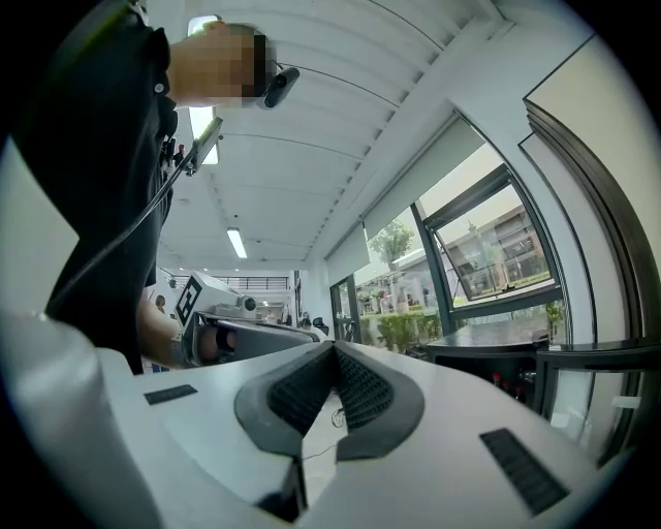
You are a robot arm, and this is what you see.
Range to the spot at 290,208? Around 237 centimeters.
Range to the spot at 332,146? Around 147 centimeters.
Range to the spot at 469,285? Around 104 centimeters.
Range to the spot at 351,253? Around 255 centimeters.
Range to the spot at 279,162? Around 157 centimeters.
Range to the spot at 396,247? Around 175 centimeters.
